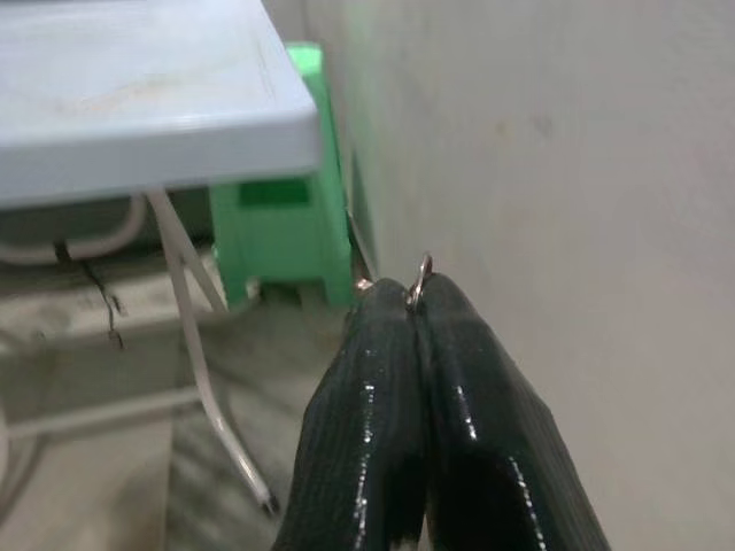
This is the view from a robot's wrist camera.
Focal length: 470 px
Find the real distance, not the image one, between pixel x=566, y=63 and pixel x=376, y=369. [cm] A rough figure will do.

34

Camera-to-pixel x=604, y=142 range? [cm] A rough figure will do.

31

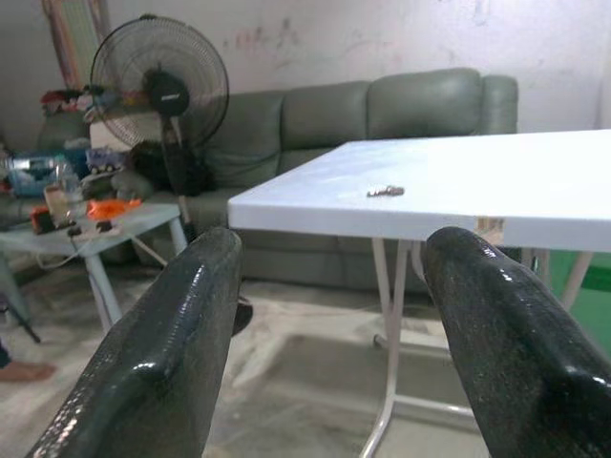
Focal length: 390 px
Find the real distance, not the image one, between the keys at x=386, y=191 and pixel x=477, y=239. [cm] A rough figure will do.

53

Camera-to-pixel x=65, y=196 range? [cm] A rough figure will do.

159

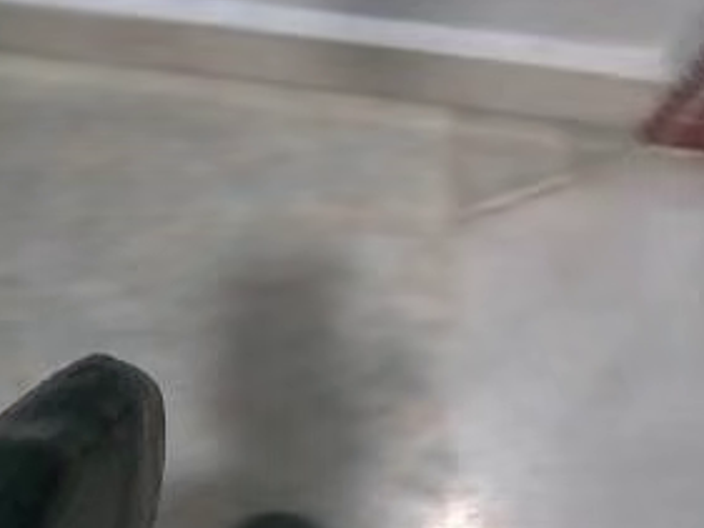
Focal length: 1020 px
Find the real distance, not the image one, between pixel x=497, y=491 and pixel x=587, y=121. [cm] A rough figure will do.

25

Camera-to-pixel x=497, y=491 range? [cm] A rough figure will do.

64

